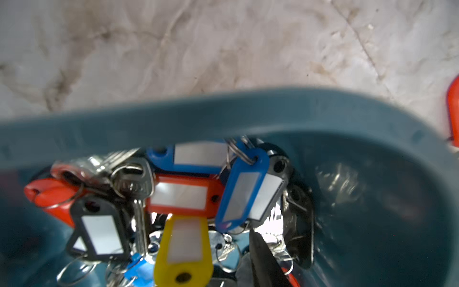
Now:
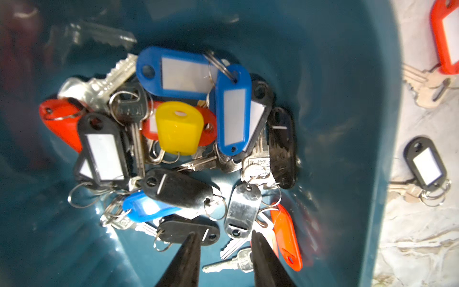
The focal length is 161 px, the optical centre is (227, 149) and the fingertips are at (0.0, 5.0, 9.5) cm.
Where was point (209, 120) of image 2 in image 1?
[218, 192]
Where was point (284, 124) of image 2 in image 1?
[302, 204]
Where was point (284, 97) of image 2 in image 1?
[303, 173]
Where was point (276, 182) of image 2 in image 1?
[290, 255]
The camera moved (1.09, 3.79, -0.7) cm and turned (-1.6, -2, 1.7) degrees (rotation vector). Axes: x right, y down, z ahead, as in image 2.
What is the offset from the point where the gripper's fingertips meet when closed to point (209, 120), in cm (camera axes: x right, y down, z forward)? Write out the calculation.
Match in image 1: (218, 192)
Lens distortion: small
Without the rotation = (218, 192) rotated by (1.6, 2, -1.7) degrees = (225, 187)
Disparity in y = 187 - 120 = 67 px
Pixels from centre = 187 - 149 = 38 px
Depth = (focal length * move down - pixels from centre * move ahead) / disparity = (161 * 3.79 - 38 * (-0.7)) / 67 = (610.19 - (-26.6)) / 67 = 636.79 / 67 = 9.5 cm
Right of the camera = (x - centre x) * depth / focal length = (209 - 227) * 9.5 / 161 = -1.1 cm
Down from the camera = (y - centre y) * depth / focal length = (120 - 149) * 9.5 / 161 = -1.7 cm
Offset = (right, down, depth) - fingertips = (-1.1, -1.7, 9.5) - (0.0, 5.0, 9.5) = (-1.1, -6.7, 0.0) cm
Would the fingertips close on that exact spot? no
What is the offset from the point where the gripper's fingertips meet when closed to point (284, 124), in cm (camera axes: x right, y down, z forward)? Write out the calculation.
Match in image 1: (302, 204)
Lens distortion: small
Without the rotation = (302, 204) rotated by (1.6, 2, -1.7) degrees = (310, 198)
Disparity in y = 198 - 124 = 74 px
Pixels from centre = 198 - 149 = 49 px
Depth = (focal length * move down - pixels from centre * move ahead) / disparity = (161 * 3.79 - 49 * (-0.7)) / 74 = (610.19 - (-34.3)) / 74 = 644.49 / 74 = 8.7 cm
Right of the camera = (x - centre x) * depth / focal length = (284 - 227) * 8.7 / 161 = 3.1 cm
Down from the camera = (y - centre y) * depth / focal length = (124 - 149) * 8.7 / 161 = -1.4 cm
Offset = (right, down, depth) - fingertips = (3.1, -1.4, 8.7) - (0.0, 5.0, 9.5) = (3.1, -6.4, -0.8) cm
Would the fingertips close on that exact spot? no
